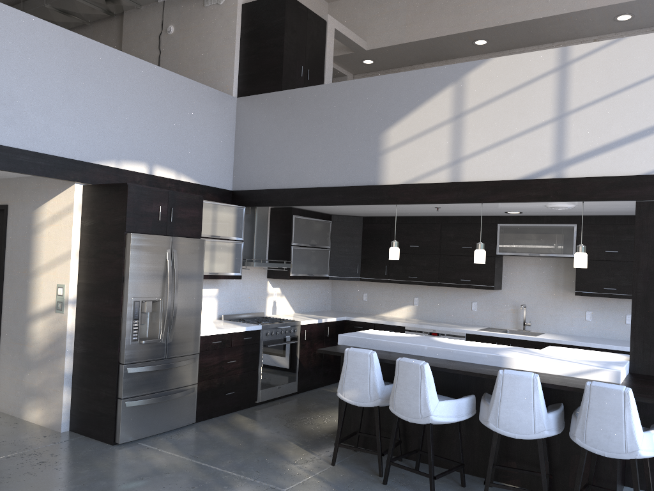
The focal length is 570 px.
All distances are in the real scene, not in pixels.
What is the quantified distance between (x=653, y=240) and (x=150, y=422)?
171 inches

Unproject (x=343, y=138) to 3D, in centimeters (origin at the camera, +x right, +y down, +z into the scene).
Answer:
(18, -120, 586)

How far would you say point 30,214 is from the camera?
5367 millimetres

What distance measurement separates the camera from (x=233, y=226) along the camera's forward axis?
245 inches

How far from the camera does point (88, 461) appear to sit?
4.31 metres

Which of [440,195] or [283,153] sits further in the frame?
[283,153]

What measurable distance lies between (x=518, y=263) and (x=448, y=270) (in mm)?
870

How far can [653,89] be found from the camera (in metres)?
4.36

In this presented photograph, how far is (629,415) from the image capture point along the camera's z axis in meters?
3.38

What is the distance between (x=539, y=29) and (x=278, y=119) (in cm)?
348

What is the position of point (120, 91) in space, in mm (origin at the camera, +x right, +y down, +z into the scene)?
(-1950, -1539, 5346)

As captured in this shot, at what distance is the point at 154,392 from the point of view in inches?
196

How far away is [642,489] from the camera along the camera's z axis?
4282mm

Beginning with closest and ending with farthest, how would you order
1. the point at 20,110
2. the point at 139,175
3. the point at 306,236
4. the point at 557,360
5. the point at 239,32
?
the point at 557,360 < the point at 20,110 < the point at 139,175 < the point at 239,32 < the point at 306,236

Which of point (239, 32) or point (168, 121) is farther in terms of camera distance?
point (239, 32)

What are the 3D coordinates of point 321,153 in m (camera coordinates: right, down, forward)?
(-0.06, -1.07, 6.01)

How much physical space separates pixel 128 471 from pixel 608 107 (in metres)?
4.64

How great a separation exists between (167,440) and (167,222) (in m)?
1.91

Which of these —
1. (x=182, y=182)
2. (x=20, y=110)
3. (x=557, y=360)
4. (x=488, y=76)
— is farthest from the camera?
(x=182, y=182)

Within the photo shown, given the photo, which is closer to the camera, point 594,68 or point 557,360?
point 557,360

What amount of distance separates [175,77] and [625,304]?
18.3 ft

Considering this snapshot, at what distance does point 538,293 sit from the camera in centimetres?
698

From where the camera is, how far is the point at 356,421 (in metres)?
4.99
